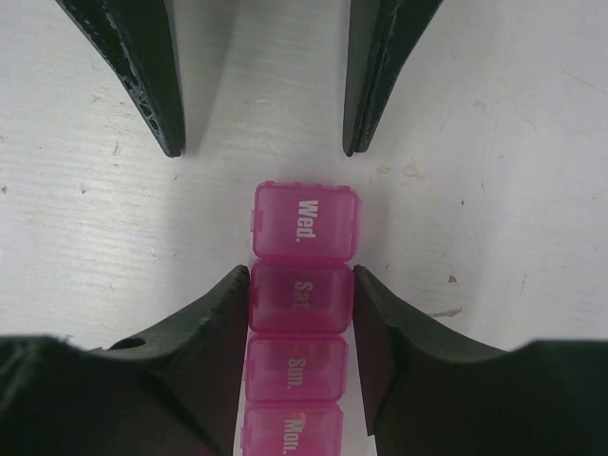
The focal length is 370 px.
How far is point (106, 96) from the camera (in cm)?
14.3
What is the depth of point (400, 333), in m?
0.082
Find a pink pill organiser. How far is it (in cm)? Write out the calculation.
Position in the image: (296, 429)
Endpoints: (243, 429), (341, 429)
Apparent span = 341 - 243 = 98 px
Actual span: about 3.9 cm
Distance = focal length * actual span / apparent span = 370 * 3.9 / 98 = 14.7 cm
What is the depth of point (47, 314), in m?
0.150
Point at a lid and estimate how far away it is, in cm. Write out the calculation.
Position in the image: (288, 368)
Endpoints: (296, 336), (296, 400)
Apparent span = 400 - 336 = 64 px
Actual span: about 2.5 cm
Distance = focal length * actual span / apparent span = 370 * 2.5 / 64 = 14.5 cm
